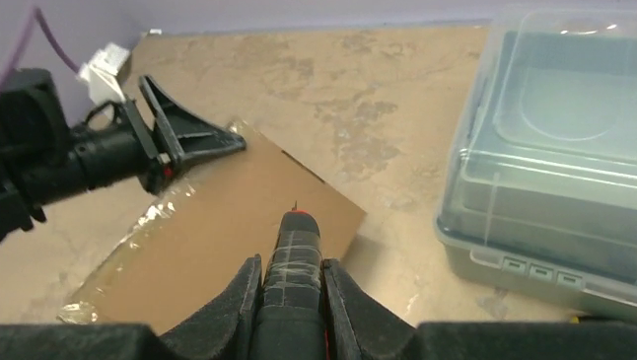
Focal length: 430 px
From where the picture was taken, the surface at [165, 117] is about 0.408 m away.
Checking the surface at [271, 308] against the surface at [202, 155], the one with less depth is the surface at [271, 308].
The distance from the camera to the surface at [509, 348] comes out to 0.034 m.
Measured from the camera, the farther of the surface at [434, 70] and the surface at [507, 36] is the surface at [434, 70].
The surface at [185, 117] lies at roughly 0.431 m from the camera.
